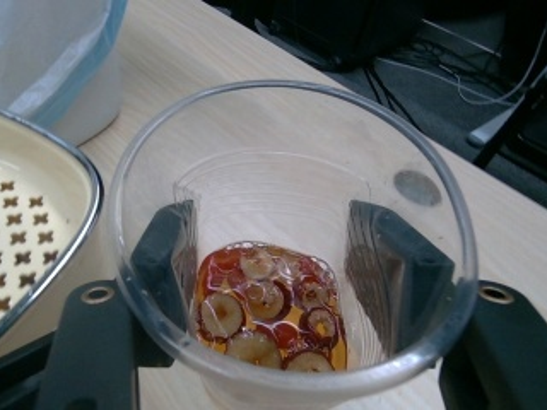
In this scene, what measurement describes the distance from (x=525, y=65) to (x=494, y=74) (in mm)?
159

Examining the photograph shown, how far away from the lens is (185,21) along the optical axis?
526 millimetres

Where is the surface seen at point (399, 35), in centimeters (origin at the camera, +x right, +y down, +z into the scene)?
(63.1, -86.2, 193.9)

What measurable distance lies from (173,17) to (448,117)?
1470mm

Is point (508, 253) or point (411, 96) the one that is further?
point (411, 96)

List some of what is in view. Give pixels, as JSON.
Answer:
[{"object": "clear plastic cup", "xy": [288, 248]}]

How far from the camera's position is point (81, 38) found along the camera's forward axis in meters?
0.24

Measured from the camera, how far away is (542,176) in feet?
3.10

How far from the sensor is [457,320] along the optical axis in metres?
0.07

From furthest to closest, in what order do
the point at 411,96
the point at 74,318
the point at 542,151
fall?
the point at 411,96 → the point at 542,151 → the point at 74,318

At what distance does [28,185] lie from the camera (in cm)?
16.9

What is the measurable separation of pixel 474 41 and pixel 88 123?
2.24 m

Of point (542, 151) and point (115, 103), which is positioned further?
point (542, 151)

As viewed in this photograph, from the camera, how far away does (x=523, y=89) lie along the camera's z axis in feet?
5.99

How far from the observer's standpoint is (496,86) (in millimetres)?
1928

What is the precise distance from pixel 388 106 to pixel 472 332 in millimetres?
1710

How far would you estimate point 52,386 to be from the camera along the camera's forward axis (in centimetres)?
4.8

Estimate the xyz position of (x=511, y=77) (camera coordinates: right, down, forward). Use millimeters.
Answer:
(1134, -610, 1880)
